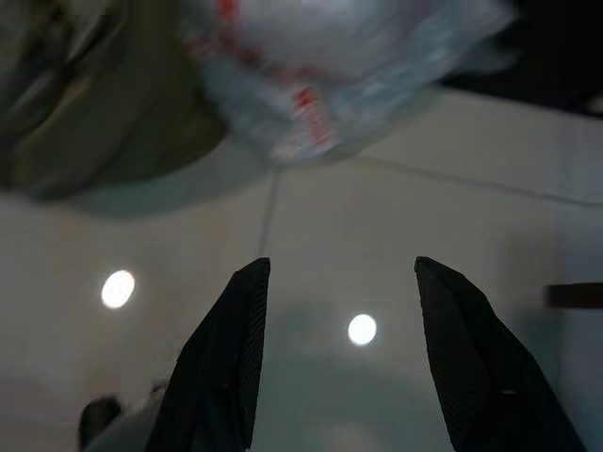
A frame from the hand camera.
| depth to the spot at <552, 117> | 85.1 cm |
| distance camera to the spot at <244, 16> | 49.9 cm |
| the spot at <264, 137> range from camera | 65.3 cm |
| camera-to-spot at <287, 37> distance | 50.7 cm |
| the spot at <513, 166> distance to camera | 82.5 cm |
| less depth (the spot at <367, 42> vs the spot at <399, 88>) | The spot at <367, 42> |
